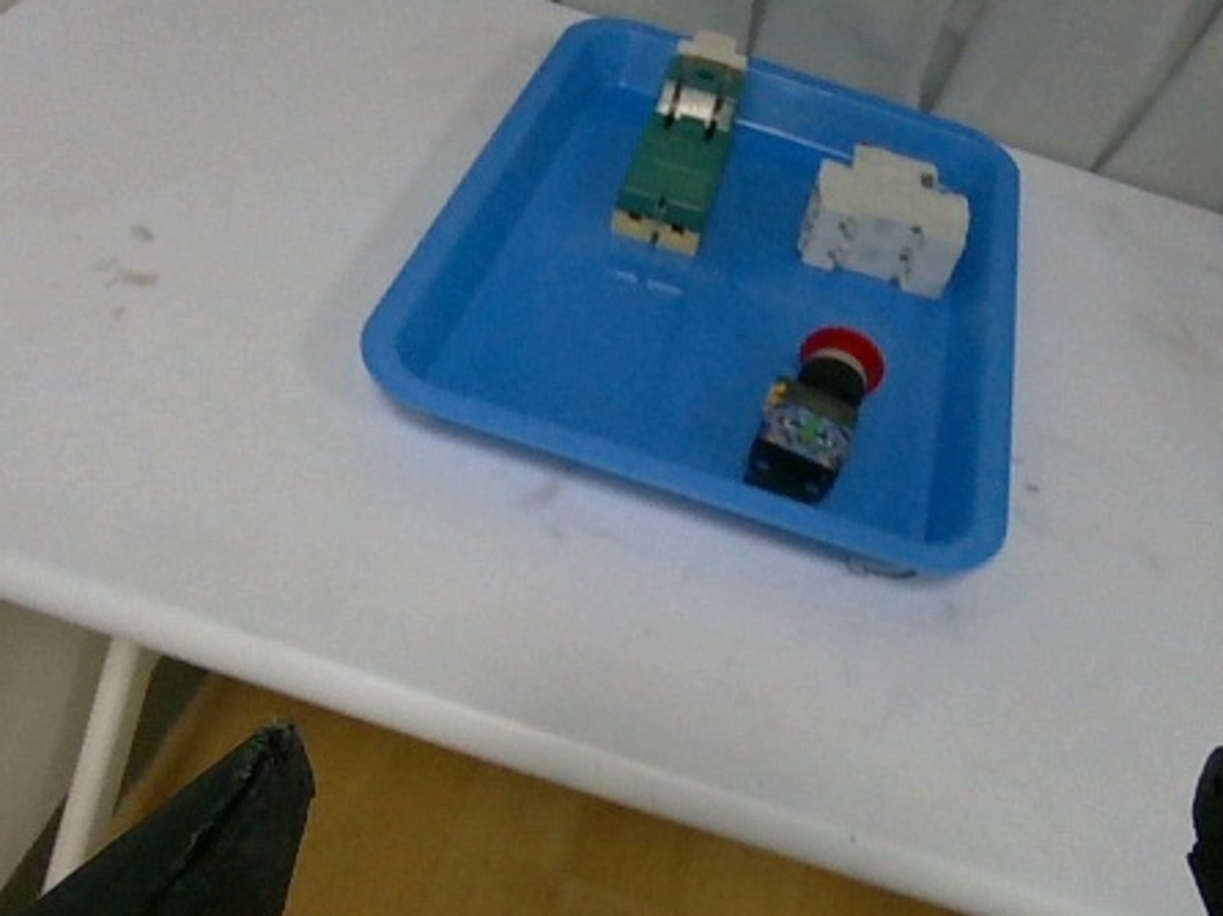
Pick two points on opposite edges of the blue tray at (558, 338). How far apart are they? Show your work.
Real size ≈ 25.8 cm
Edges: (458, 189), (1014, 378)
Apparent size = √((1014 − 458)² + (378 − 189)²) = 587 px
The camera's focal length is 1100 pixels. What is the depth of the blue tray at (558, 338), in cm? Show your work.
Depth = focal length × real size / apparent size = 1100 × 25.8 / 587 = 48.3 cm
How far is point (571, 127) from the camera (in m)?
0.580
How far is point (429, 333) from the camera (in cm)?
44.7
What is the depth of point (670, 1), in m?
0.641
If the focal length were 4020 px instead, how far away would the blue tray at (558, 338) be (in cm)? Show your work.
Depth = focal length × real size / apparent size = 4020 × 25.8 / 587 = 176.7 cm
